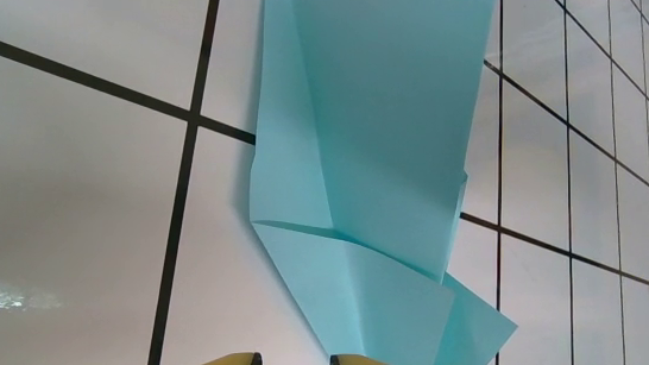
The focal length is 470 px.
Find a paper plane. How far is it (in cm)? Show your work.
Pixel: (376, 152)
Opposite edges: (250, 184), (465, 184)
Span in the image = 465 - 250 = 215 px
Real span ≈ 8.3 cm
Depth = focal length × real span / span in the image = 470 × 8.3 / 215 = 18.1 cm
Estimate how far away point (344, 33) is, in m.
0.187
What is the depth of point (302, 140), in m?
0.187
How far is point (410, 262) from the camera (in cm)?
19.7
